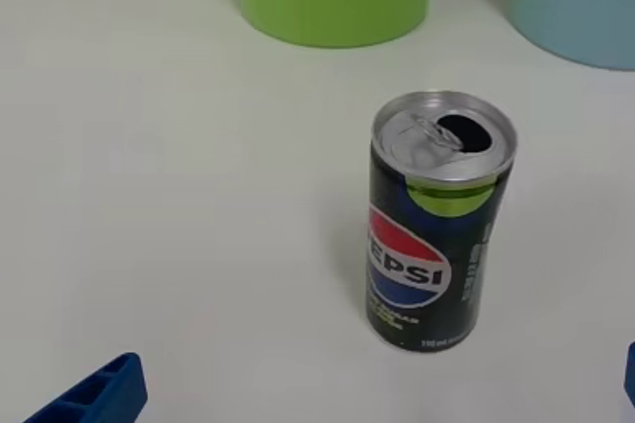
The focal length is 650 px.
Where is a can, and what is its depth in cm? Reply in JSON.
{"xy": [433, 240], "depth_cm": 23.0}
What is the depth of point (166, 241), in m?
0.32
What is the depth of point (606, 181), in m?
0.36
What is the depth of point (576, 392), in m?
0.26
